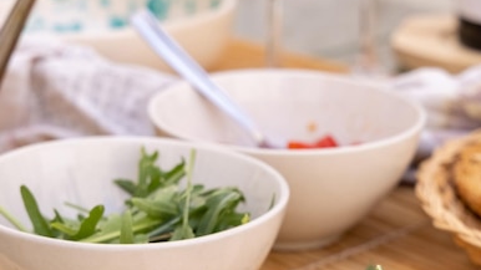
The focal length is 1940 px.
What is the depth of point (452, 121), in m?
1.07
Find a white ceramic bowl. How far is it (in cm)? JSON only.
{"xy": [308, 117], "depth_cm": 102.1}
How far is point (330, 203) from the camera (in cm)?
91.7
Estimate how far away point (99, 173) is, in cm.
89.3
